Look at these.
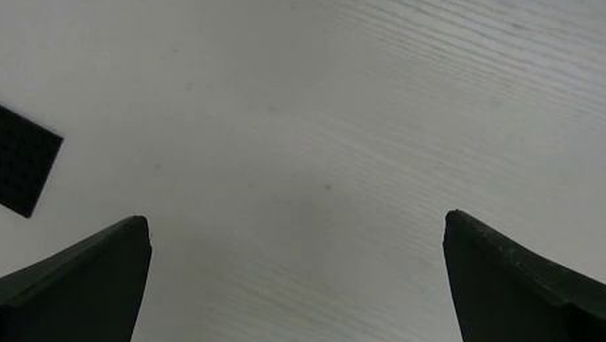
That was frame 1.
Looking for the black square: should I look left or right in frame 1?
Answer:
Left.
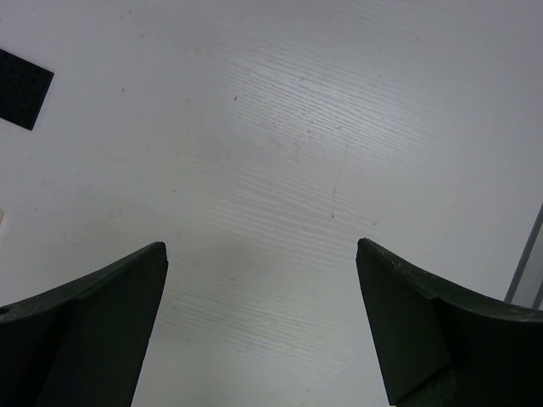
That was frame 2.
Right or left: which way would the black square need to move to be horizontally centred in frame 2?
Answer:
Right.
